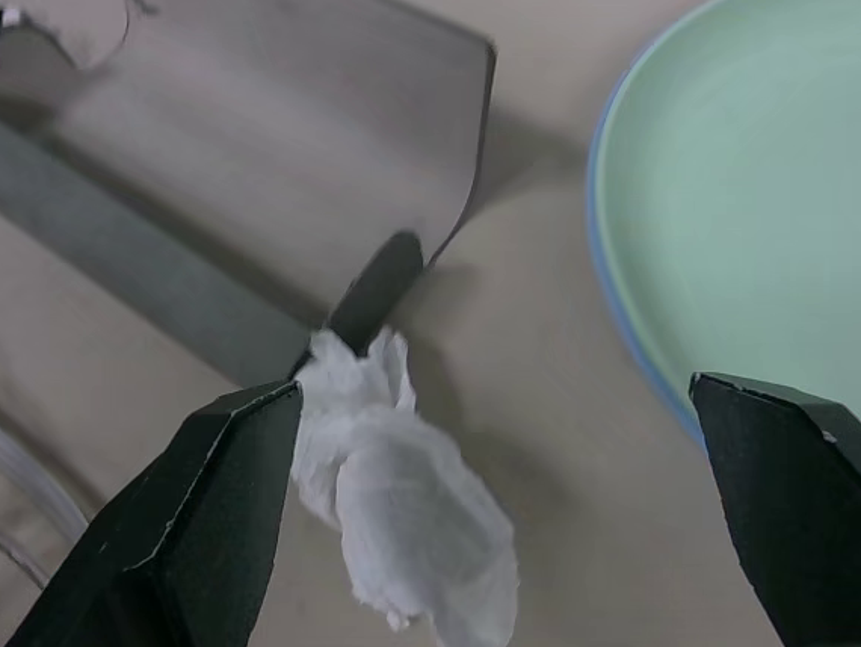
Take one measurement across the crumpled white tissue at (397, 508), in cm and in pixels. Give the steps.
Real span ~ 3.0 cm
Edge pixels: (342, 541), (468, 467)
Span in the image = sqrt((468 - 342)**2 + (541 - 467)**2) = 146 px
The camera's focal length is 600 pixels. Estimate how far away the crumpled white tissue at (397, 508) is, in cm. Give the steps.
Depth = focal length * real span / span in the image = 600 * 3.0 / 146 = 12.3 cm
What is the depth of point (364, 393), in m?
0.140
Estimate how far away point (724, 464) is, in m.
0.092
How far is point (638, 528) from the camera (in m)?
0.133
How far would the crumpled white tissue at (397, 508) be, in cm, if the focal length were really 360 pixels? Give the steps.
Depth = focal length * real span / span in the image = 360 * 3.0 / 146 = 7.4 cm
